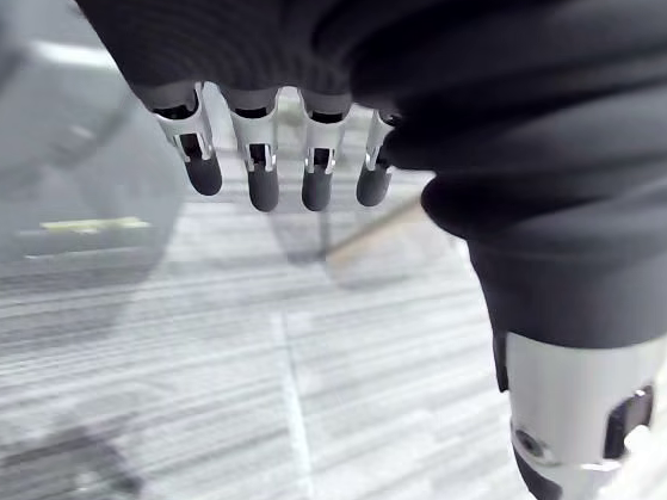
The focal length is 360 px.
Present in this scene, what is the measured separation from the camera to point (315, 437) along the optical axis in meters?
0.553

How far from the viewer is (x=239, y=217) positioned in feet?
1.964

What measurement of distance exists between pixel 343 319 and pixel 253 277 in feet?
0.567

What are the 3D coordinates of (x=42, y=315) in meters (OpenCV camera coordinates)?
(-0.360, 0.081, 0.447)

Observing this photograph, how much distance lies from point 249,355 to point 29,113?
391 millimetres

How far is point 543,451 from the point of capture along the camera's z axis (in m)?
0.079

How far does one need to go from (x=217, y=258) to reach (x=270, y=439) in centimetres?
28.1

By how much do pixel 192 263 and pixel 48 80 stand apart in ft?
1.071

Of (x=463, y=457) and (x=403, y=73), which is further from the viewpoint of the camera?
(x=463, y=457)

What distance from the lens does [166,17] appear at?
0.268 ft

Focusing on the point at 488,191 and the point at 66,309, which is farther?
the point at 66,309

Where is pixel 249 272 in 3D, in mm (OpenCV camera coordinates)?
(-135, 37, 580)

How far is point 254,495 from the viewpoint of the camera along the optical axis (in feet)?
1.620

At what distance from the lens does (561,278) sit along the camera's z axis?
5.7cm

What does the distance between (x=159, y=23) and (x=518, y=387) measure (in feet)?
0.366

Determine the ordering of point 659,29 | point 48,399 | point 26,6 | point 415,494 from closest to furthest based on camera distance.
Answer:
point 659,29 < point 26,6 < point 48,399 < point 415,494

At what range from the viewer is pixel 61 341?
449 mm

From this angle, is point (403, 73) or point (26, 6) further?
point (26, 6)

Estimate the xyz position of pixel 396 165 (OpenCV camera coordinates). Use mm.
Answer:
(15, -20, 85)

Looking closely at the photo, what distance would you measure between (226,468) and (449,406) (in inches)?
16.26

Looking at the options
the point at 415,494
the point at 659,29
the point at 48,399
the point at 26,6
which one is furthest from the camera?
the point at 415,494

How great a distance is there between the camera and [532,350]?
0.208 ft

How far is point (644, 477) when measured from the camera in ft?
2.947
